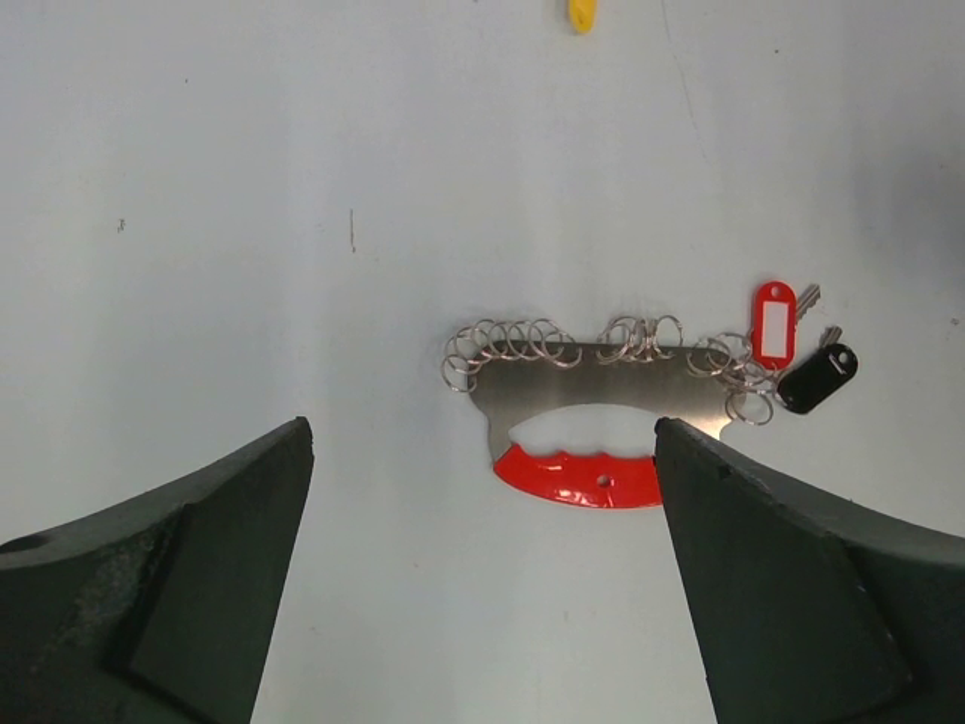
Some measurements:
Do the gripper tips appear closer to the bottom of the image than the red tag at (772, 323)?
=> Yes.
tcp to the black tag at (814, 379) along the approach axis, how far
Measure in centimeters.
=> 11.3 centimeters along the approach axis.
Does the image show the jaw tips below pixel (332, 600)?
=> No.
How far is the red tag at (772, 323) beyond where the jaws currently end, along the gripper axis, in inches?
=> 5.5 inches along the approach axis.
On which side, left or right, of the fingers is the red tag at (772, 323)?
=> Right!
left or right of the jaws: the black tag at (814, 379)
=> My answer: right.
